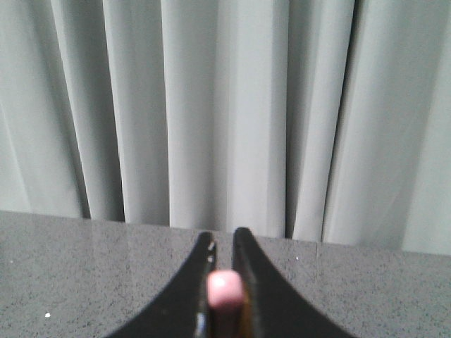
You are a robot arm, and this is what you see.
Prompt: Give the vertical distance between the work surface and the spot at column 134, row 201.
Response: 0.033 m

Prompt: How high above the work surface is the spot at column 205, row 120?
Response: 0.173 m

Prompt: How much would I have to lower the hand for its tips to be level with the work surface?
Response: 0.195 m

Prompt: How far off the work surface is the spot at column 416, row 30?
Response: 0.292 m

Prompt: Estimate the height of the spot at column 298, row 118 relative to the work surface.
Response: 0.179 m

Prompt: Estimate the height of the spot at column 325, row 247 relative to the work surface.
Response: 0.000 m

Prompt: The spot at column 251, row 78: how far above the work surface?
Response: 0.236 m

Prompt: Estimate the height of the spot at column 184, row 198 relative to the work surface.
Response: 0.050 m

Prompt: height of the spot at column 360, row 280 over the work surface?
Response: 0.000 m

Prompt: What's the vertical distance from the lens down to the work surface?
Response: 0.258 m

